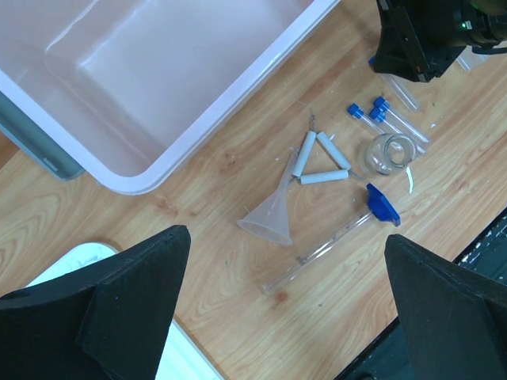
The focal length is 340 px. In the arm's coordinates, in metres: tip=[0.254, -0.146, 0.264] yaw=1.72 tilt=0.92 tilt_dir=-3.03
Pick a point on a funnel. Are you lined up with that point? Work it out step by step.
Funnel: pixel (265, 221)
Where the gripper would land if lowered straight down: (276, 220)
Gap right in the image ≈ -0.012 m
Gap up in the image ≈ 0.000 m
Image right, in the arm's axes = (cos(yaw), sin(yaw)) = (cos(1.72), sin(1.72)) = (-0.149, 0.989)
Image up, in the arm's axes = (-sin(yaw), cos(yaw)) = (-0.989, -0.149)
Move = gap right × image right + gap up × image up = -0.012 × (-0.149, 0.989) + 0.000 × (-0.989, -0.149) = (0.002, -0.012) m
Goal = tip + move = (0.254, -0.146) + (0.002, -0.012) = (0.256, -0.158) m
Distance to move = √(0.002² + (-0.012)²) = 0.012 m
Lined up (within 0.02 m)? 0.012 < 0.02, so yes
